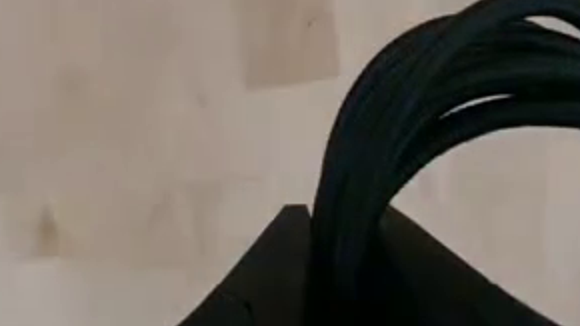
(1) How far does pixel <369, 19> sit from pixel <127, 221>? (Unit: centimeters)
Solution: The Euclidean distance from pixel <127, 221> to pixel <369, 19> measures 16.0 centimeters.
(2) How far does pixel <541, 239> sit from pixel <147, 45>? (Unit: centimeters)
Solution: The Euclidean distance from pixel <147, 45> to pixel <541, 239> measures 22.0 centimeters.
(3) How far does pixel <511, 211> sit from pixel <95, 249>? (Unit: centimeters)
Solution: The Euclidean distance from pixel <95, 249> to pixel <511, 211> measures 21.5 centimeters.
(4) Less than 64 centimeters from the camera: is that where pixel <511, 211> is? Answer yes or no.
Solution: Yes.
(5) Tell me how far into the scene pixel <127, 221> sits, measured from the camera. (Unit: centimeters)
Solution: In this image, the depth of pixel <127, 221> is roughly 33.7 centimeters.
